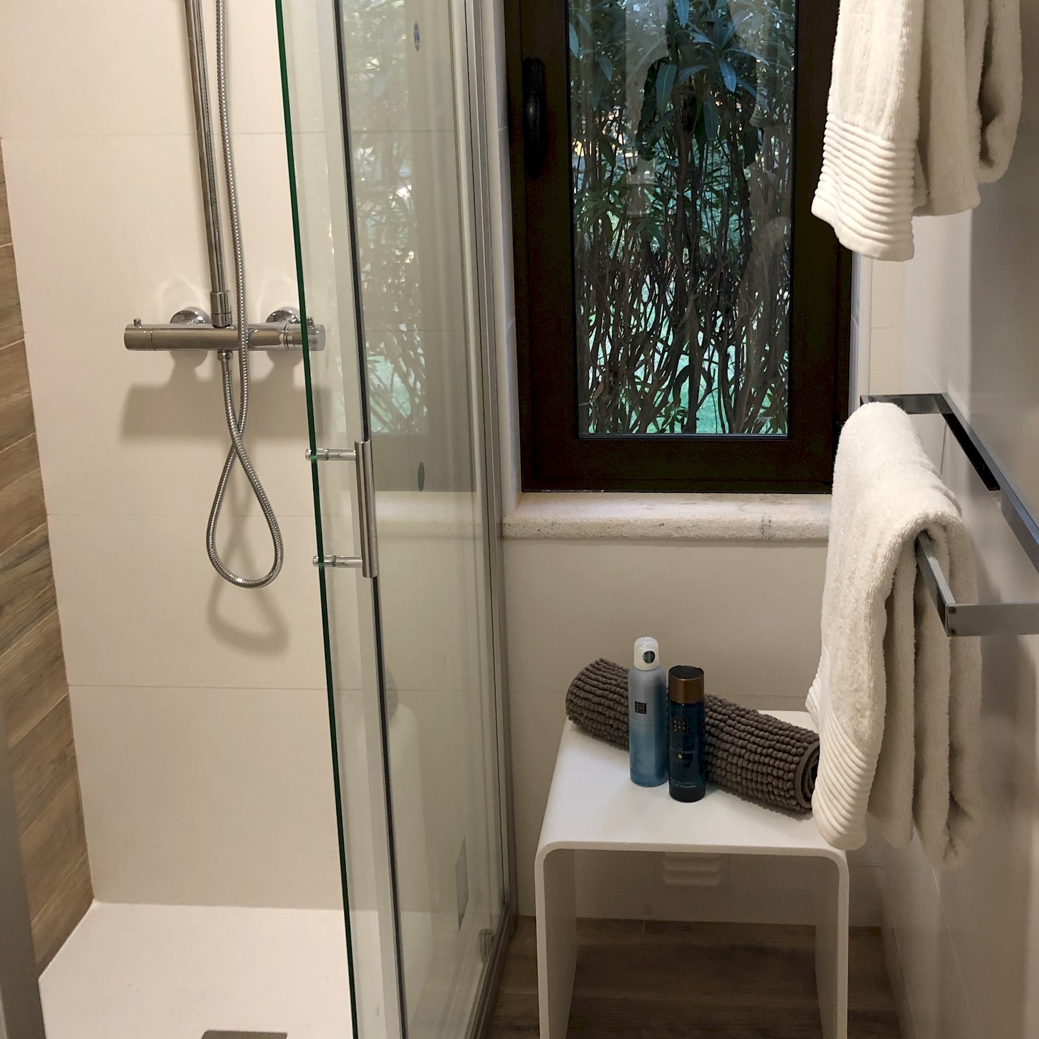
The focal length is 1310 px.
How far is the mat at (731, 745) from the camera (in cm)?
181.0
